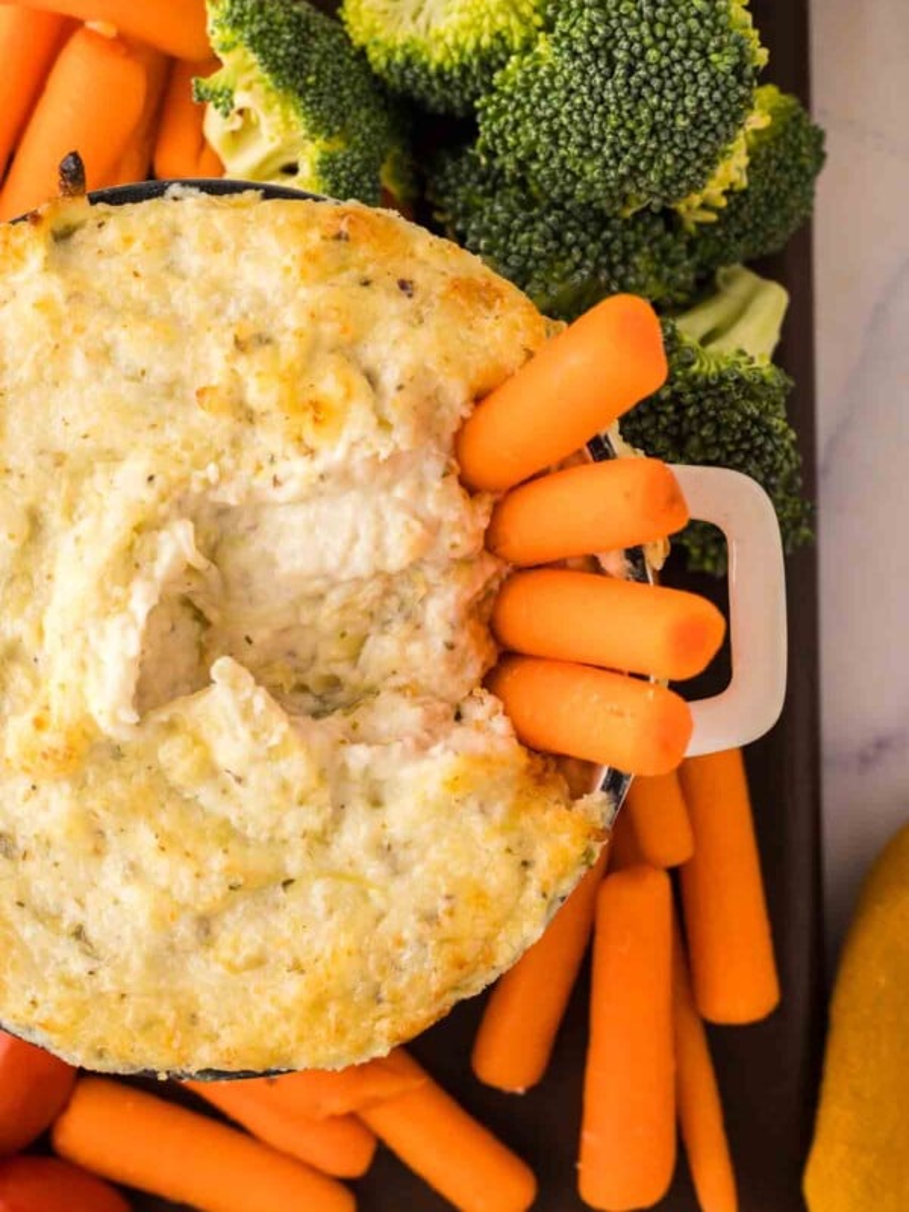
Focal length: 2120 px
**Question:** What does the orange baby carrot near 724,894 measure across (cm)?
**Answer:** From the image, the width of the orange baby carrot near 724,894 is estimated at 1.5 cm.

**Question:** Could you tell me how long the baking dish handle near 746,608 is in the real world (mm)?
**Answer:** The estimated length of the baking dish handle near 746,608 is 42 mm.

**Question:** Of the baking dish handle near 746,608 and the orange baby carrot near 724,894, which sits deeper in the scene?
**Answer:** Seen from the camera, of the baking dish handle near 746,608 and the orange baby carrot near 724,894 the further one is the orange baby carrot.

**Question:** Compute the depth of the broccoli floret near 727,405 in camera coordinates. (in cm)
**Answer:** The broccoli floret near 727,405 sits 36.5 cm from the camera.

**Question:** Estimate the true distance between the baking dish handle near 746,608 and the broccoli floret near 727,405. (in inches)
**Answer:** Measured point to point, the baking dish handle near 746,608 and the broccoli floret near 727,405 are 1.9 in apart.

